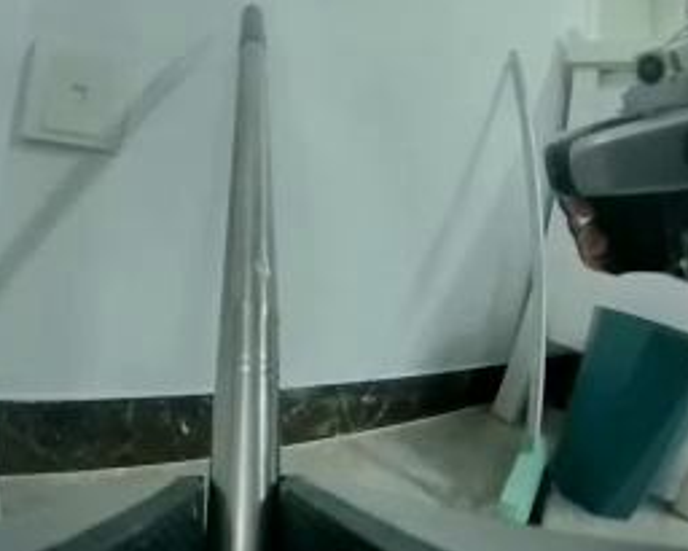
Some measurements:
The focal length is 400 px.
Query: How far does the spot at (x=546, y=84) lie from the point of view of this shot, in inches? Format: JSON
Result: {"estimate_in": 30.0}
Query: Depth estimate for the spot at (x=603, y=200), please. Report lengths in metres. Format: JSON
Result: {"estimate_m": 0.197}
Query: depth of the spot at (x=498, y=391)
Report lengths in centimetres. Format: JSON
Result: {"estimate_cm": 90.6}
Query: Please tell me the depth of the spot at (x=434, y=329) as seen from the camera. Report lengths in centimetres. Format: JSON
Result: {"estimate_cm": 68.1}
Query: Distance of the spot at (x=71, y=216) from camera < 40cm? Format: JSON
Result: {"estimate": true}
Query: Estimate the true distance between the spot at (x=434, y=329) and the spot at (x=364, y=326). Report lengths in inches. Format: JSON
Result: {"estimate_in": 6.5}
